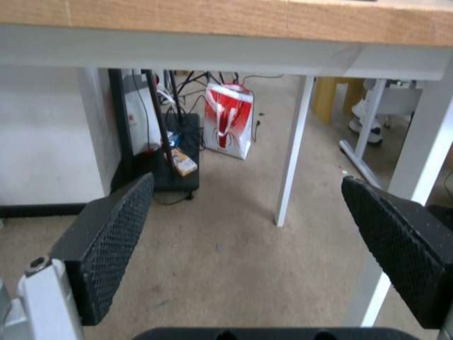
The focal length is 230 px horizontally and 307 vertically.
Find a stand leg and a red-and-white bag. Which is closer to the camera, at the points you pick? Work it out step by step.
Stand leg: pixel (306, 88), depth ≈ 78.7 cm
Red-and-white bag: pixel (229, 109), depth ≈ 134.2 cm
Comparison: 78.7 < 134.2
Closer: stand leg
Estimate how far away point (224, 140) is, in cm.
141.9
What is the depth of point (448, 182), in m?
1.36
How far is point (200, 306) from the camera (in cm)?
79.1
